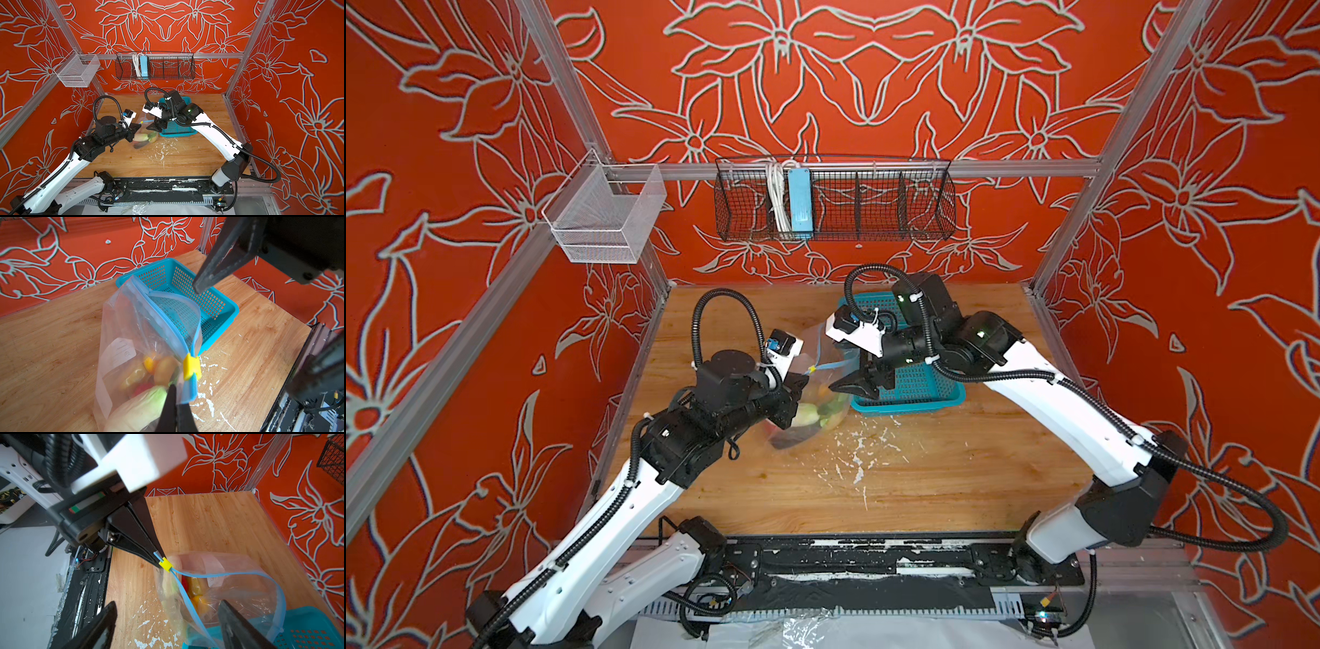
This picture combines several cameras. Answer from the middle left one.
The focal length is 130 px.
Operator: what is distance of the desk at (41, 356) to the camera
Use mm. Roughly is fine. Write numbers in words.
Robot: Three hundred seventy-two millimetres.
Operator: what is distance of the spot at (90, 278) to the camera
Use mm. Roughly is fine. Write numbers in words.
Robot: Five hundred thirty-seven millimetres.
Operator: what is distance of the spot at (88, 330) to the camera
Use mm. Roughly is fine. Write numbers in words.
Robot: Four hundred twenty-eight millimetres.
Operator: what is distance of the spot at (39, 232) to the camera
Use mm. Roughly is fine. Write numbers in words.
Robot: Three hundred sixty-eight millimetres.
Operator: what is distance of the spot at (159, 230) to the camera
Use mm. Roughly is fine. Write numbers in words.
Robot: Five hundred eighty-four millimetres.
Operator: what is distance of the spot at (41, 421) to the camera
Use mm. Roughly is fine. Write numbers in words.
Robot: Three hundred one millimetres.
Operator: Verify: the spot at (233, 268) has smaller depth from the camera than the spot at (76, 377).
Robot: Yes.
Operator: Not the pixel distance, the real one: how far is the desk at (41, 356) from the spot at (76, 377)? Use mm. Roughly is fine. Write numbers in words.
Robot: One hundred twenty-six millimetres.
